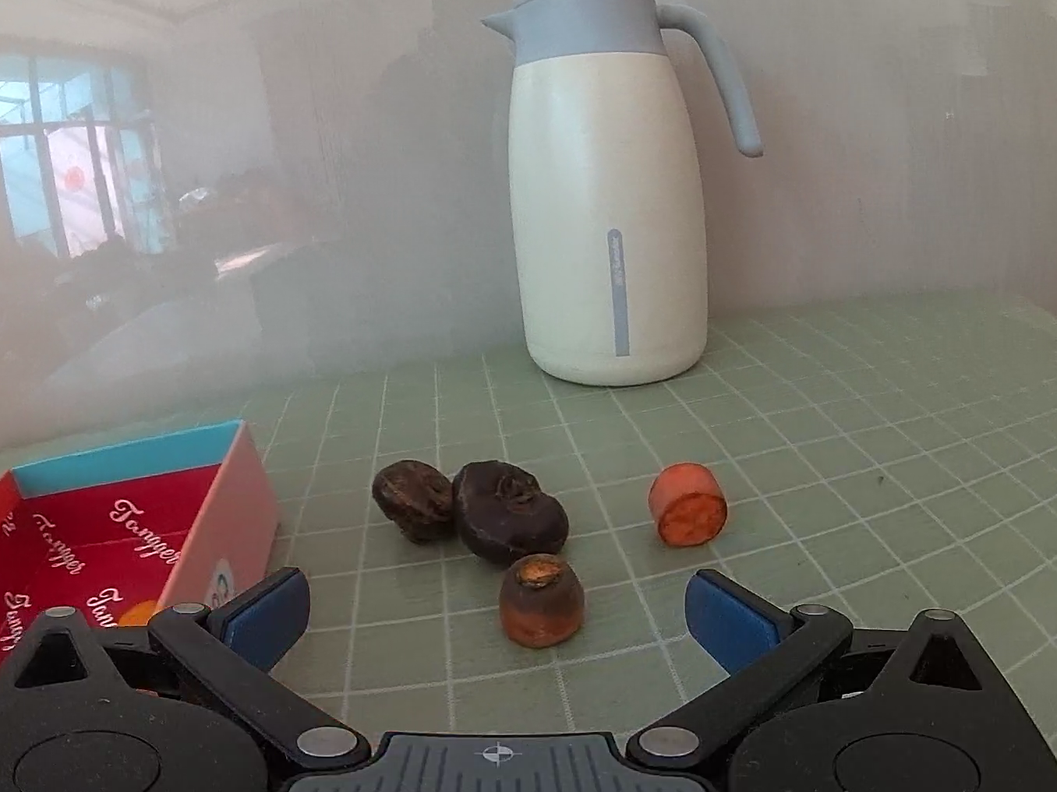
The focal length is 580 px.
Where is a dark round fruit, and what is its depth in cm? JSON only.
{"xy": [505, 515], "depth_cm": 22.6}
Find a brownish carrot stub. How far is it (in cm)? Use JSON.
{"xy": [687, 501], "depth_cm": 21.5}
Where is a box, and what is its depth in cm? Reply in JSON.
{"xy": [129, 529], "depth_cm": 27.3}
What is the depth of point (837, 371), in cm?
34.5
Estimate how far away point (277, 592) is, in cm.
11.3
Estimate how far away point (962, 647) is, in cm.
7.0
